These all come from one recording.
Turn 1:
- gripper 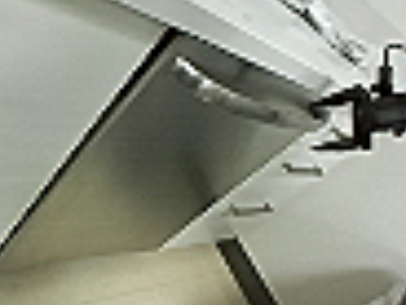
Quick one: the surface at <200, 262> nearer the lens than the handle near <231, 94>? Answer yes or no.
No.
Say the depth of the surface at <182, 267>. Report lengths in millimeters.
1540 mm.
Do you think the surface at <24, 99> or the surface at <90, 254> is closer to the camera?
The surface at <24, 99>.
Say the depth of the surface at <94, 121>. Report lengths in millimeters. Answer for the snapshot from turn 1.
611 mm.
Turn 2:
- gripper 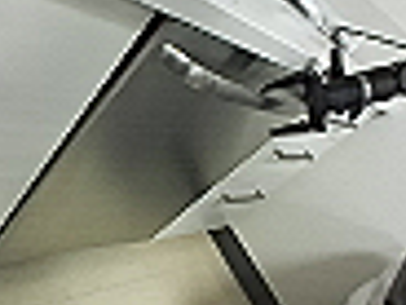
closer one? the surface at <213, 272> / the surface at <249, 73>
The surface at <249, 73>.
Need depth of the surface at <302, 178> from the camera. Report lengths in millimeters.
1548 mm.
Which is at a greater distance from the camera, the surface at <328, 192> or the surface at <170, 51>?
The surface at <328, 192>.
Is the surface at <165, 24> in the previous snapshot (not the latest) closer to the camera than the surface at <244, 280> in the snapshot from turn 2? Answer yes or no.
Yes.
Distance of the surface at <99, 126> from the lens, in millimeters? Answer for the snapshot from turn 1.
621 mm.
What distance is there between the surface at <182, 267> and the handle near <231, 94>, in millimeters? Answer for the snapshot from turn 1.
1049 mm.
